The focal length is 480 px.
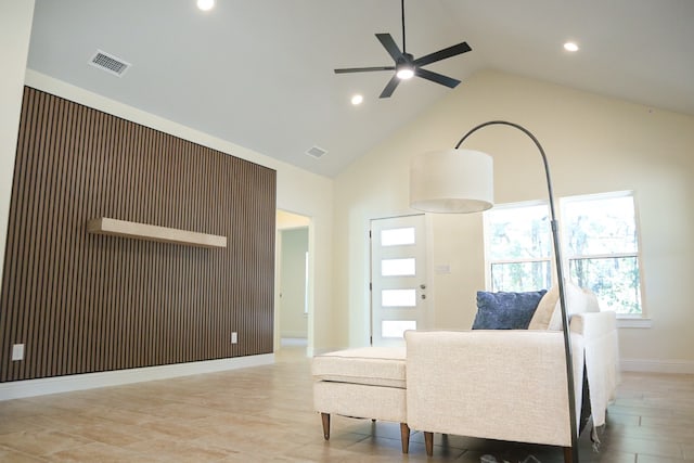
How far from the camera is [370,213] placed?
768 centimetres

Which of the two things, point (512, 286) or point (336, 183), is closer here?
point (512, 286)

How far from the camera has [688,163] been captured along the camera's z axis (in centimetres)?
540

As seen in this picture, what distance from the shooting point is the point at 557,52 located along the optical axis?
5.26m

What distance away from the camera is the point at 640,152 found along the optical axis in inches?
223

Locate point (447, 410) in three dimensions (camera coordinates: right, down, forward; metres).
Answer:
(0.49, 0.87, 2.35)

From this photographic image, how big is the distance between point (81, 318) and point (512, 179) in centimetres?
529

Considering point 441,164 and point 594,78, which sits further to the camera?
point 594,78

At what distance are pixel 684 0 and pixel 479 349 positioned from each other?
303cm

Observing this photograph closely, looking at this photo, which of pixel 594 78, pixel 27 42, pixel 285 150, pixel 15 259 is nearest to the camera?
pixel 27 42

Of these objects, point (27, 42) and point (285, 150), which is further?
point (285, 150)

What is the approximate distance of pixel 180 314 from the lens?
5344 mm

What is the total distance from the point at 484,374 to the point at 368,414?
689 millimetres

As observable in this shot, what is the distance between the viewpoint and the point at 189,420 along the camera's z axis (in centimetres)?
321

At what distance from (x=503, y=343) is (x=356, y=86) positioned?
467cm

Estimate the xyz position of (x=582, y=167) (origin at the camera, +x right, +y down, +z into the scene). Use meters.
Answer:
(2.93, -0.80, 6.00)

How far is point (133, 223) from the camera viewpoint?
181 inches

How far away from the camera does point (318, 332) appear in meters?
7.41

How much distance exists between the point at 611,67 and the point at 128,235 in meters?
5.22

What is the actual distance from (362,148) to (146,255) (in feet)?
12.7

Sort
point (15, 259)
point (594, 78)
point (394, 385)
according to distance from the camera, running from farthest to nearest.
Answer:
point (594, 78) → point (15, 259) → point (394, 385)

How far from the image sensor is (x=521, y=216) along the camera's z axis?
256 inches

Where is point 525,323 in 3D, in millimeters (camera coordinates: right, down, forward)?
(1087, 561, 2938)
